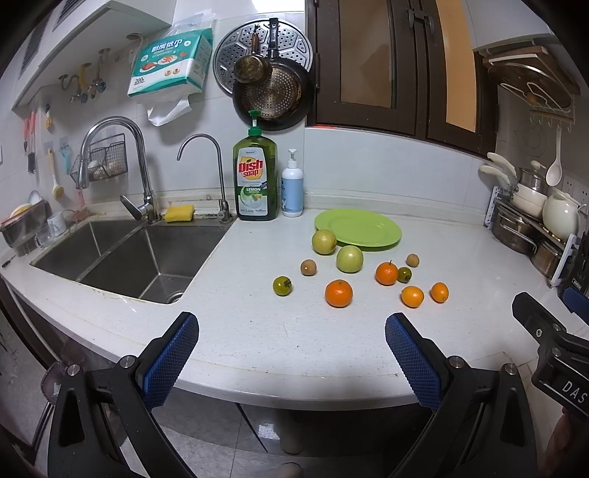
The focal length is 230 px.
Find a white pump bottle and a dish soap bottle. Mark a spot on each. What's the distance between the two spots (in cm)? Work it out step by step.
White pump bottle: at (292, 187), depth ≈ 58.1 cm
Dish soap bottle: at (255, 180), depth ≈ 54.4 cm
Offset in the image plane ≈ 9.3 cm
Depth offset = 58.1 - 54.4 = 3.7 cm
Straight-line distance = √(offset in the image plane² + depth offset²) = √(9.3² + 3.7²) = 10.0 cm
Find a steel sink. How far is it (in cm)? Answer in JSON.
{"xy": [122, 253], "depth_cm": 54.0}
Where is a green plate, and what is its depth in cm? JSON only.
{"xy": [383, 229], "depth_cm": 54.8}
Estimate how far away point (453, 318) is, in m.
0.286
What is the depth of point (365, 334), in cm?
27.8
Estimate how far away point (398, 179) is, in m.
0.630
